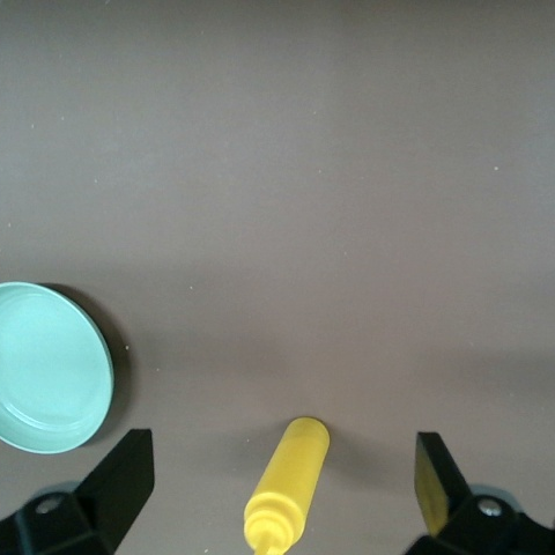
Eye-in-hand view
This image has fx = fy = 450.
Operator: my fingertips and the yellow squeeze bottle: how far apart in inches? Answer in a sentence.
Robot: The yellow squeeze bottle is located 8.8 inches from the end effector's fingertips.
